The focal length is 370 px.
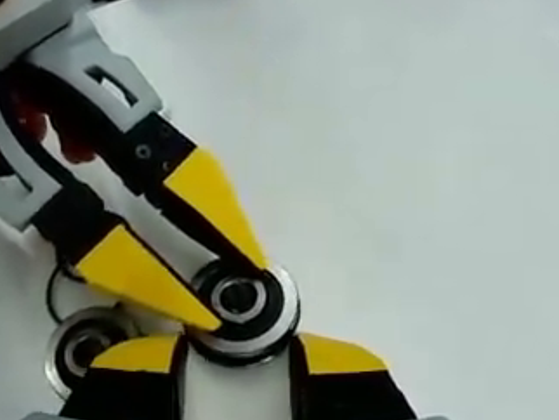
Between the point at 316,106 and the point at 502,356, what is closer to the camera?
the point at 502,356

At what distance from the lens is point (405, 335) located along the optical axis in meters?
0.133

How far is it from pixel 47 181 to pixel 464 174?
0.196 meters

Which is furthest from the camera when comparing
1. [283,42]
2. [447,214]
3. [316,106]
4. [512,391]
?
[283,42]

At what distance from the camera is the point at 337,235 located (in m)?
0.166

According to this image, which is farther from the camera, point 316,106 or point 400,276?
point 316,106

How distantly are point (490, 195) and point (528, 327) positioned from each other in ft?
0.247

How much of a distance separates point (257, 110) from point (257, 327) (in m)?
0.153

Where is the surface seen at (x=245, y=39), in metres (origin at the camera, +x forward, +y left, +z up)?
(0.309, 0.029, 0.156)

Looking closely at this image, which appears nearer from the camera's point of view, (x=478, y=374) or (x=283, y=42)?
(x=478, y=374)

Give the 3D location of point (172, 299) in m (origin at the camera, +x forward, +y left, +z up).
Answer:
(0.108, 0.032, -0.028)

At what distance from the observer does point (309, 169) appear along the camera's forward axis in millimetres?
194

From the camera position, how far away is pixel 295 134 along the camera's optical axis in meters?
0.213

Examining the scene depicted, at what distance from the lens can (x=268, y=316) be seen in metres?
0.122

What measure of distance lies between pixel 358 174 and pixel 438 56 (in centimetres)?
16.7

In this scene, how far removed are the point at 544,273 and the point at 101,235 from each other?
18.6 cm

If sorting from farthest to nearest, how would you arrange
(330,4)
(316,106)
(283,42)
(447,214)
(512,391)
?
(330,4)
(283,42)
(316,106)
(447,214)
(512,391)

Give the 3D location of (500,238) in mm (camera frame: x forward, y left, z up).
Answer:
(156, -108, -18)

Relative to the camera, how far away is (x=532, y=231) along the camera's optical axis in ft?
0.513

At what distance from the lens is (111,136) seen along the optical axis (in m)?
0.120

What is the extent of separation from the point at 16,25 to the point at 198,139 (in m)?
0.134

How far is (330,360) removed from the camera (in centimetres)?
9.3

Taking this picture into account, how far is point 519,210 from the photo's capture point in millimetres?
166
